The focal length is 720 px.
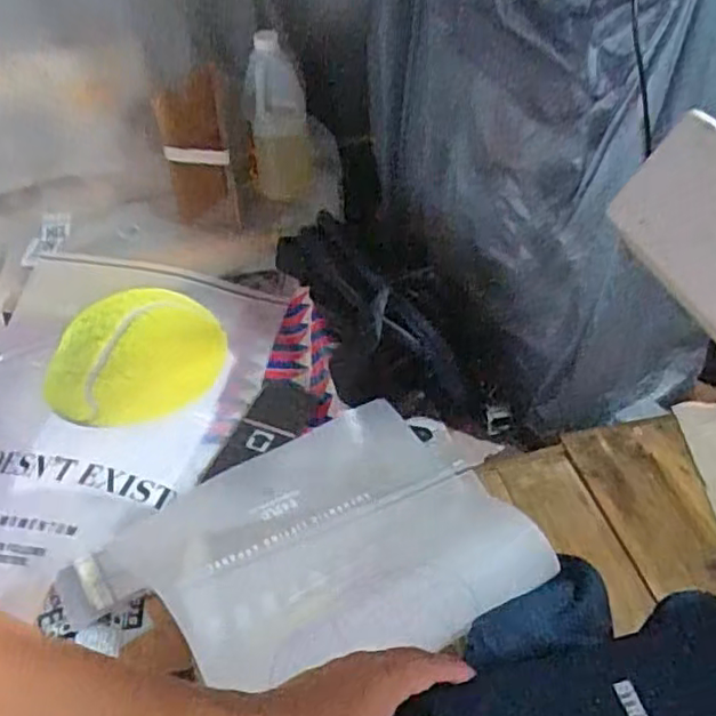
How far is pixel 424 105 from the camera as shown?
86.0cm

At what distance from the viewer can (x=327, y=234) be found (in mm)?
957

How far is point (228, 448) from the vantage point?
88.9cm

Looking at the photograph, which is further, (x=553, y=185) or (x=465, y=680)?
(x=553, y=185)

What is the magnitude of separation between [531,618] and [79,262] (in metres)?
0.778

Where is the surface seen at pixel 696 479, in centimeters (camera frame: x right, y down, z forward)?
(34.5, 12.4, 73.5)

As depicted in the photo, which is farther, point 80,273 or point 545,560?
point 80,273

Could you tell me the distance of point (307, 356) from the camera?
98.9cm

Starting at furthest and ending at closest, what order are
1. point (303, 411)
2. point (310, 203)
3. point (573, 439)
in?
point (310, 203) > point (303, 411) > point (573, 439)

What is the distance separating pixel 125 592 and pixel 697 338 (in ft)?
2.257

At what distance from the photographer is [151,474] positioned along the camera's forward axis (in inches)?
33.85

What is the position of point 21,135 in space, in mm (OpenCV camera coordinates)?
(-483, -319, 1049)

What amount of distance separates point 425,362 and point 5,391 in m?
0.640

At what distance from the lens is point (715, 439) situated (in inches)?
30.58

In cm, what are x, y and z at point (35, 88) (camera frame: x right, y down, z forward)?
(-45.0, -37.7, 102.4)

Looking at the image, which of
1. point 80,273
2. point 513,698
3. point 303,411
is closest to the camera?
point 513,698

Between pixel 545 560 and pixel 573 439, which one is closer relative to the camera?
pixel 545 560

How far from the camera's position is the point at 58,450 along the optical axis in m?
0.891

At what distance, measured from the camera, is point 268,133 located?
1.083 meters

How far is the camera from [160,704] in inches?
15.18

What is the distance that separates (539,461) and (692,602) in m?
0.255

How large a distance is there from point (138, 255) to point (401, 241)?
0.405m

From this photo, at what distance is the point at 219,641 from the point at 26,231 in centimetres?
72.8
